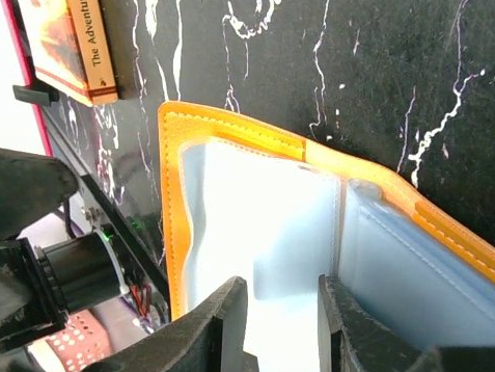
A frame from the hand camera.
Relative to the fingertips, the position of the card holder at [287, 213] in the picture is higher.
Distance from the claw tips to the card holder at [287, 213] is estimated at 0.025 m.
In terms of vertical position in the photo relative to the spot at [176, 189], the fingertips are further down.
